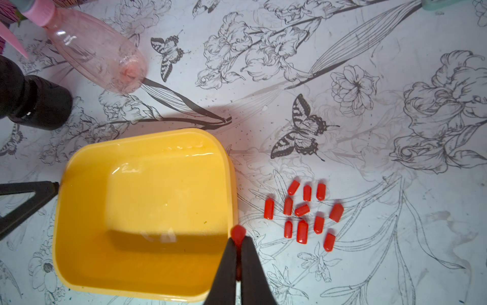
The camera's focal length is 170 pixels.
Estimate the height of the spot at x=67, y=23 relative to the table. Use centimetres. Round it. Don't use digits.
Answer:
Eleven centimetres.
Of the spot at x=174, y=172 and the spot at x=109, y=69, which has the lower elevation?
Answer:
The spot at x=174, y=172.
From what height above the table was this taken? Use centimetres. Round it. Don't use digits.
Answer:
Twenty-four centimetres.
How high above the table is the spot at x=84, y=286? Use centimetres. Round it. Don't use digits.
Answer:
Six centimetres.
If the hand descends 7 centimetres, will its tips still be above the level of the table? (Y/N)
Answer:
Y.
